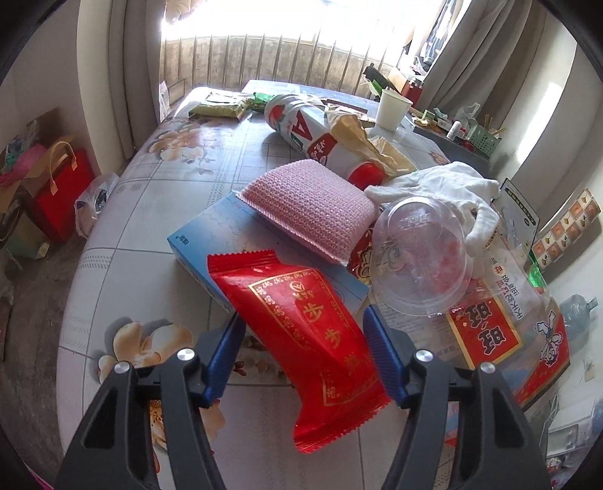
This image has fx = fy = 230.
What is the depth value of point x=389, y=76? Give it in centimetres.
123.0

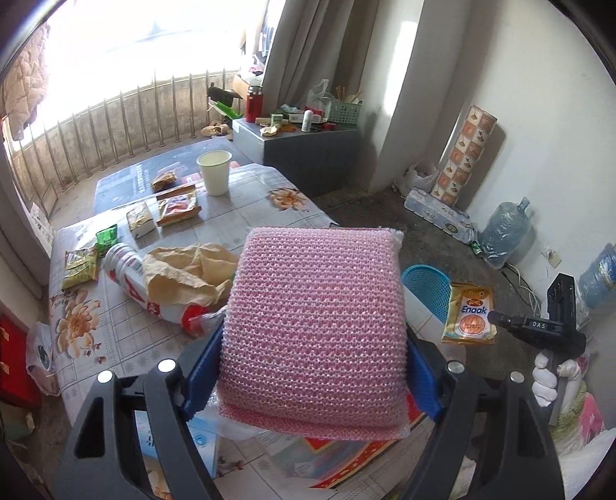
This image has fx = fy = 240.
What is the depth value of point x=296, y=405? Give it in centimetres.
7.8

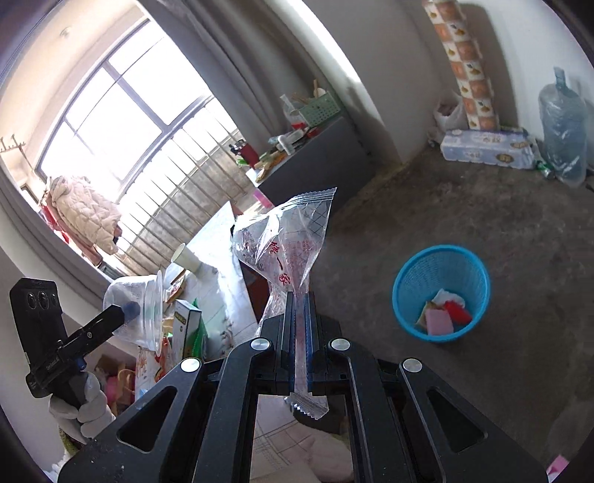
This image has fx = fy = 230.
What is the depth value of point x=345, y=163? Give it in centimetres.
110.2

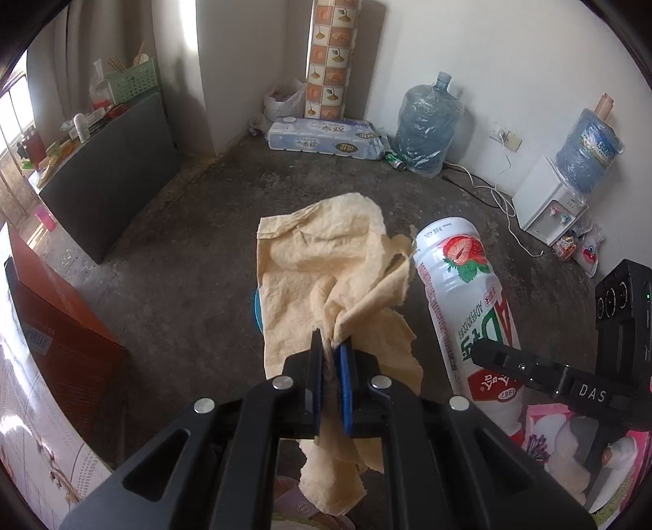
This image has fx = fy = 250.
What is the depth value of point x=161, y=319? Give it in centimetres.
59.9

